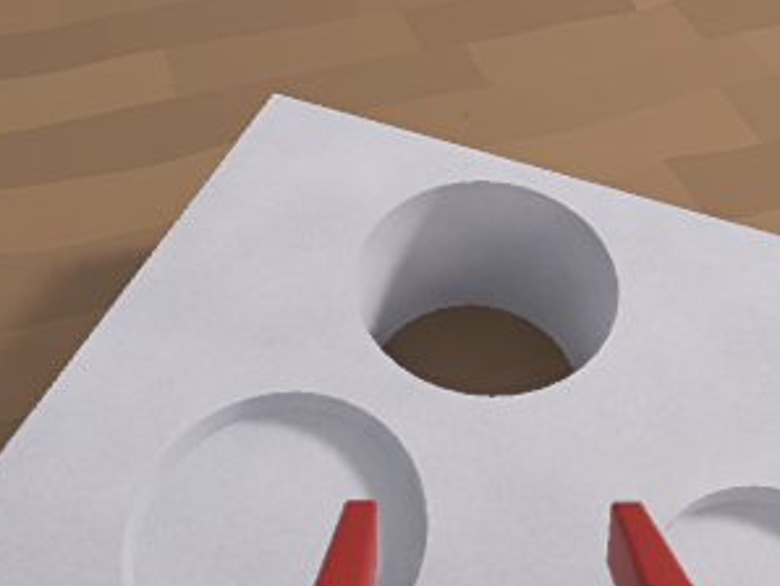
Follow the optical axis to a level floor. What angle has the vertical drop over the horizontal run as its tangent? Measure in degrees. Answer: 55
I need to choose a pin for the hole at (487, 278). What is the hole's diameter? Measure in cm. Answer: 5.2
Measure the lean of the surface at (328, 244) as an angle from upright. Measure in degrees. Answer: 90
